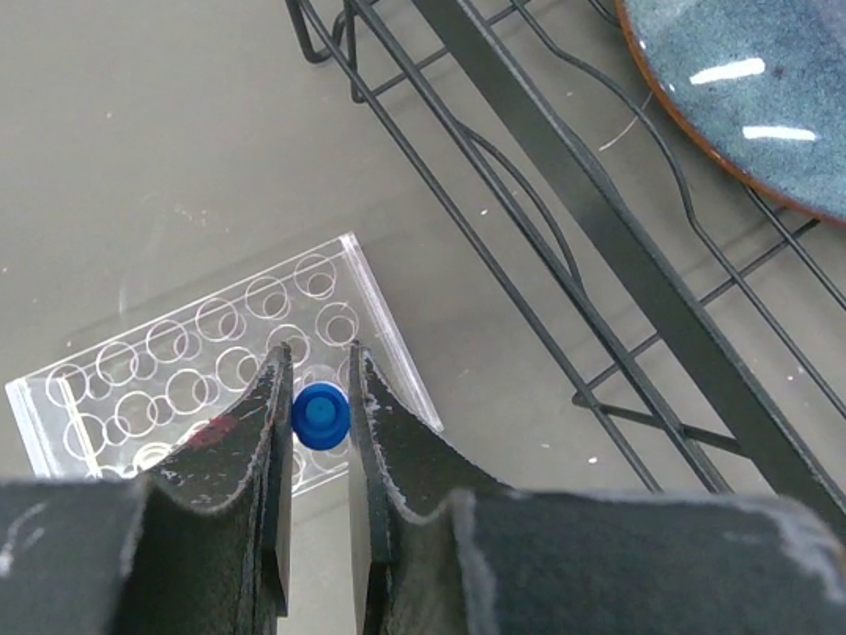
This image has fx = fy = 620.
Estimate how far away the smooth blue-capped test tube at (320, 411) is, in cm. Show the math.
Actual span ≈ 1.4 cm
Opposite edges: (320, 382), (320, 449)
Span in pixels = 449 - 382 = 67 px
Depth = focal length * actual span / span in pixels = 620 * 1.4 / 67 = 13.0 cm
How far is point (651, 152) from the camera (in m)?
0.253
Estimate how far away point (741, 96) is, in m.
0.209
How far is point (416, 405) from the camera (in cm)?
24.0
